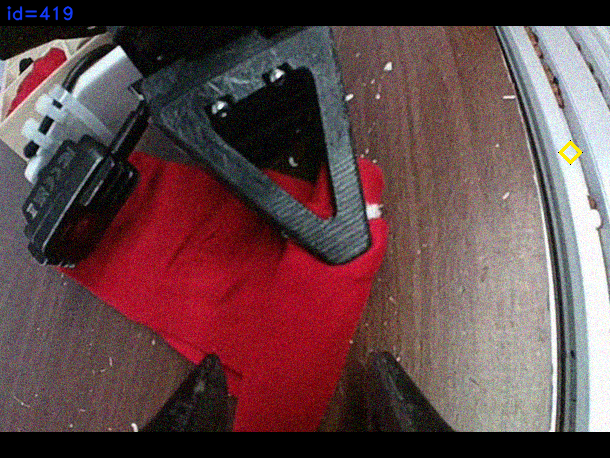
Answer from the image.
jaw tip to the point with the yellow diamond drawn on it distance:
143 mm.
